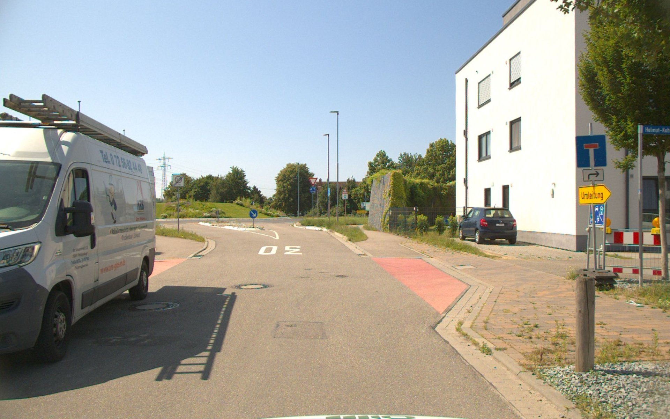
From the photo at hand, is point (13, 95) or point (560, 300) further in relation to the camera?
point (560, 300)

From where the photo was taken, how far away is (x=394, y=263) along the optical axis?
1636 cm

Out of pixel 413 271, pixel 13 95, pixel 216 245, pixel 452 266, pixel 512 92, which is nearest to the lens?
pixel 13 95

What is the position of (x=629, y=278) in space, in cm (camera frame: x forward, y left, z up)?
(1184, -607, -146)

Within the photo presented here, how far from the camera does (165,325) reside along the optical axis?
7203 millimetres

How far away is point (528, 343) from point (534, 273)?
718 cm

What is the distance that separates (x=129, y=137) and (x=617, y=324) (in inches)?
305

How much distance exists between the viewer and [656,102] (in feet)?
36.0

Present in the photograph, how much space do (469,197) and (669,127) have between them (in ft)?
76.0

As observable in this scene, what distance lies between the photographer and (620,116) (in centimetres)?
1188

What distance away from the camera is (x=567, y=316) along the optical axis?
7910mm

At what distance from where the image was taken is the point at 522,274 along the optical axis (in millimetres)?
12976

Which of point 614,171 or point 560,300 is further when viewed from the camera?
point 614,171

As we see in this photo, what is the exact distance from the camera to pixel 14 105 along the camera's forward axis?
588 cm

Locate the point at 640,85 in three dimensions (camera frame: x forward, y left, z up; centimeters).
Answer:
(1072, -570, 220)

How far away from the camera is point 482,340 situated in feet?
22.0

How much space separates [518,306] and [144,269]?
6.27 metres

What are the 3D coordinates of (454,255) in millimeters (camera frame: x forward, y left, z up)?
(18758, -3805, -1561)

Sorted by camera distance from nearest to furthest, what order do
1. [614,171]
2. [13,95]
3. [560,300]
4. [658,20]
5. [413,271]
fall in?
1. [658,20]
2. [13,95]
3. [560,300]
4. [413,271]
5. [614,171]

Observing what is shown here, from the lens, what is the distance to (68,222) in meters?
5.95

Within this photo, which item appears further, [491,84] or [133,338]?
[491,84]

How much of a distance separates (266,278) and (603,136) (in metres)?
7.32

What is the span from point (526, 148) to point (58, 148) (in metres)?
21.9
